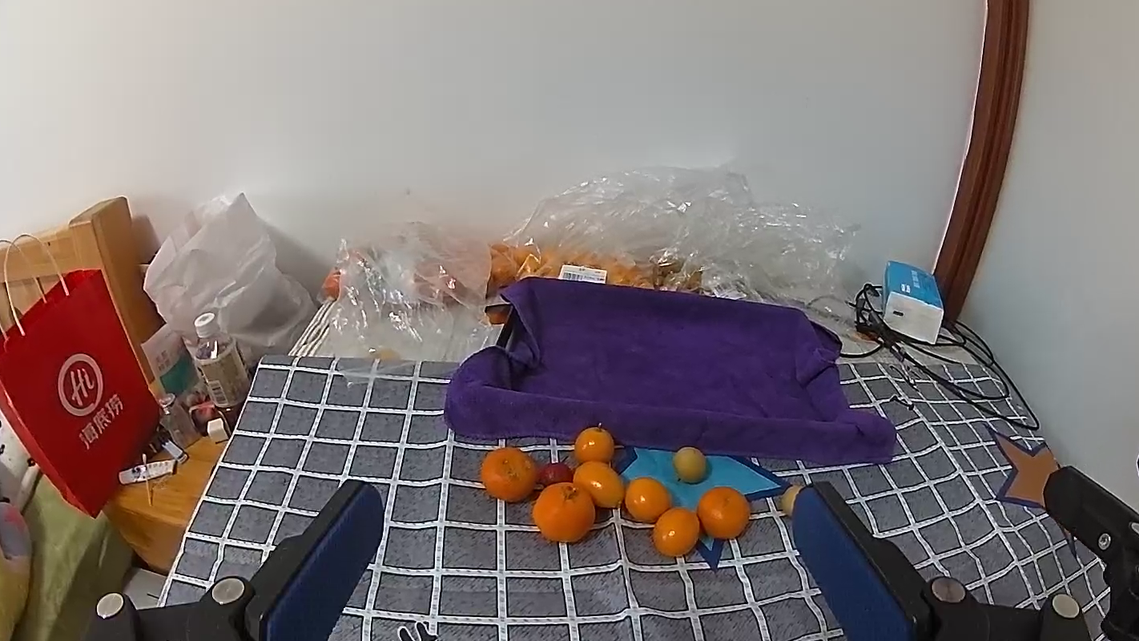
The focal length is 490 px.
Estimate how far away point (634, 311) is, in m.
0.553
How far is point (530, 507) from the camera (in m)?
0.346
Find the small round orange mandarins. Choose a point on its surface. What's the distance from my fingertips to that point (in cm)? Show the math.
Where the fingertips would meet: at (588, 473), depth ≈ 13.1 cm
Small round orange mandarins: at (564, 511), depth ≈ 31.0 cm
Ahead = object depth − fingertip depth = 31.0 − 13.1 = 17.9 cm
Right of the fingertips ≈ -1.6 cm
Down from the fingertips ≈ 7.4 cm
Distance = √(ahead² + right² + down²) = √(17.9² + (-1.6)² + 7.4²) = 19.4 cm
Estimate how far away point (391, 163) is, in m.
0.602
